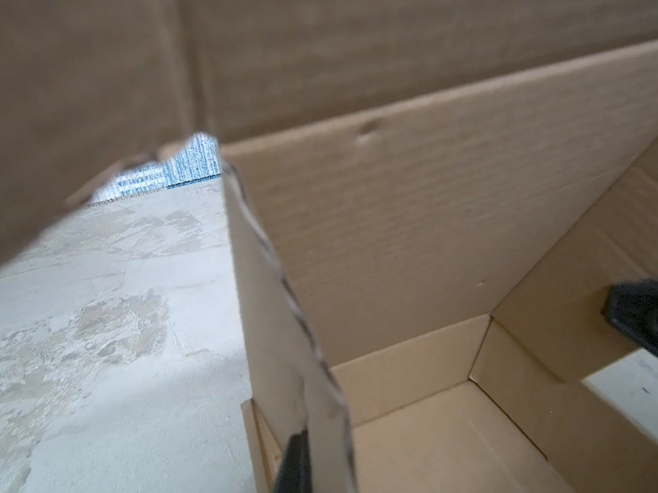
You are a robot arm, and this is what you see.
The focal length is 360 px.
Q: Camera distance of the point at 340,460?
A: 6.1 centimetres
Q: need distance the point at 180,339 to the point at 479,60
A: 26.5 centimetres
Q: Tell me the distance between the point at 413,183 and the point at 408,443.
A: 16.3 centimetres
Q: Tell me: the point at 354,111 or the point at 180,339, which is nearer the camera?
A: The point at 354,111
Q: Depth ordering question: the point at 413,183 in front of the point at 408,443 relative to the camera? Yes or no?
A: Yes
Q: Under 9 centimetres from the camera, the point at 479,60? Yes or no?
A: Yes
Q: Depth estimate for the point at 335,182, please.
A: 7.4 centimetres
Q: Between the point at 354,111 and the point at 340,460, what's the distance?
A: 5.7 centimetres
